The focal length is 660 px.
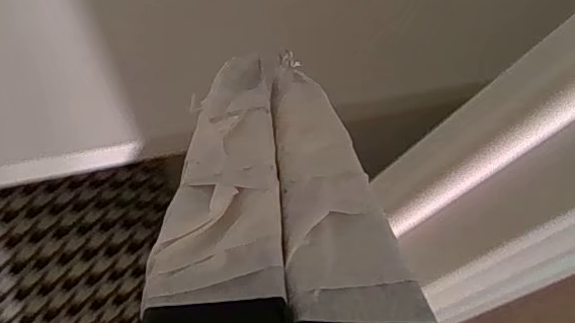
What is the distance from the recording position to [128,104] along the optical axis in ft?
0.891

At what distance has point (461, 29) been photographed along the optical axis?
0.398 meters

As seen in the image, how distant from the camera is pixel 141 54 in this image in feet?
0.939

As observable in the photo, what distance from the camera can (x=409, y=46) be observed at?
1.216ft

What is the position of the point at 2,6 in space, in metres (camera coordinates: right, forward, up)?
(-0.121, 0.263, 0.066)

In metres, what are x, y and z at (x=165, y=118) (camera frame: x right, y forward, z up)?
(-0.052, 0.277, 0.018)

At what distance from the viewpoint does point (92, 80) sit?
26.9 centimetres

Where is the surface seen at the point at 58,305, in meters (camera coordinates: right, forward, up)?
(-0.198, 0.558, -0.124)

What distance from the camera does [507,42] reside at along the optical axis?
41.3cm

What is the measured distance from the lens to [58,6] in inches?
10.87

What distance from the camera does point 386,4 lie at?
1.243 ft

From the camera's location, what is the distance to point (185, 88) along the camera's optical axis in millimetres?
289

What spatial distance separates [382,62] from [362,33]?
0.063 feet
